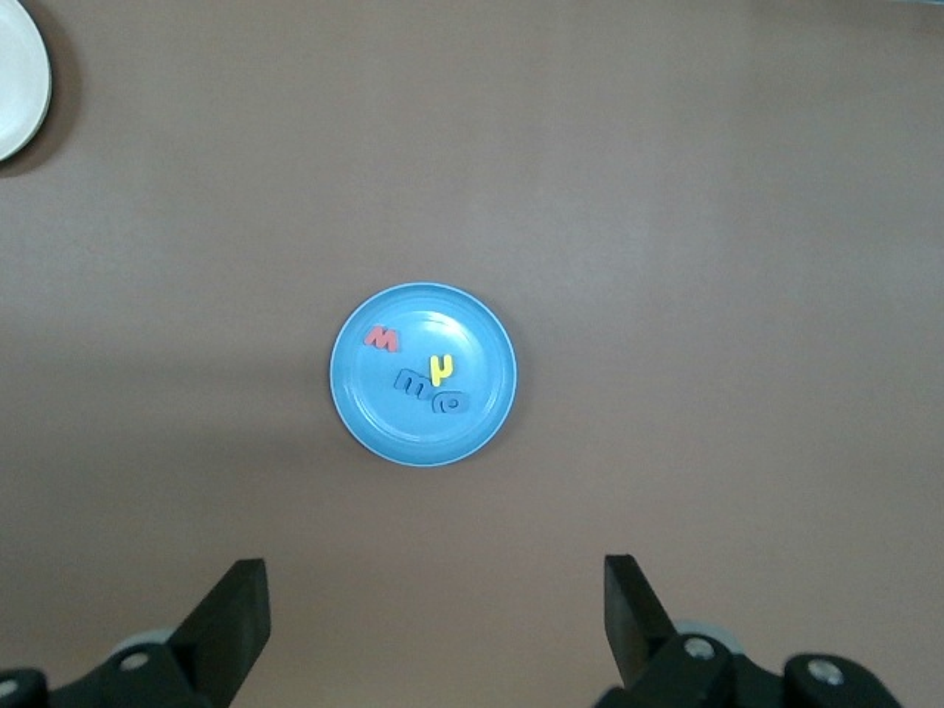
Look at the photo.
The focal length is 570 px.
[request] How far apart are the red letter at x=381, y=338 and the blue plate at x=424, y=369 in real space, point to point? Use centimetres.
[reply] ~5.7 cm
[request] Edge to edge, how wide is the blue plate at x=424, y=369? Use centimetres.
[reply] ~19.7 cm
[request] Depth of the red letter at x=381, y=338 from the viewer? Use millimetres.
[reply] ~617 mm
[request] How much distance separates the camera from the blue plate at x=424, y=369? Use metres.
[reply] ~0.625 m
